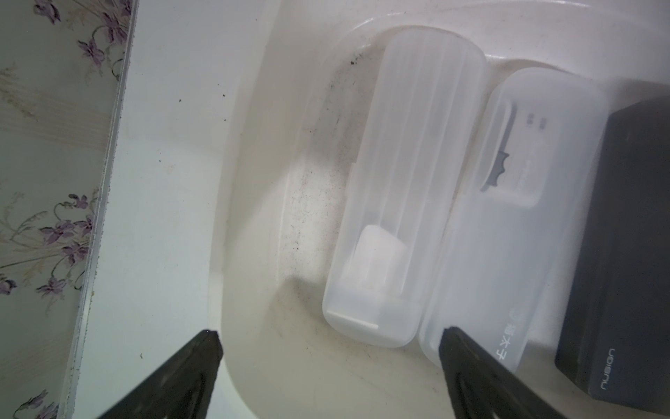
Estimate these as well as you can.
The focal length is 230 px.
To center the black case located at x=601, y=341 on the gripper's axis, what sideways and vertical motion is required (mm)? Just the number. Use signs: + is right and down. [+191, +66]
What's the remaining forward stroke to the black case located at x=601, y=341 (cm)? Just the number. 4.5
